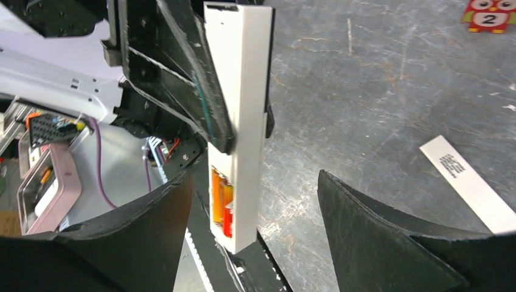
left or right for the white bar at (491, 209) Answer: Right.
At what distance from the camera does the white bar at (491, 209) appear? Round it. Answer: 28 centimetres.
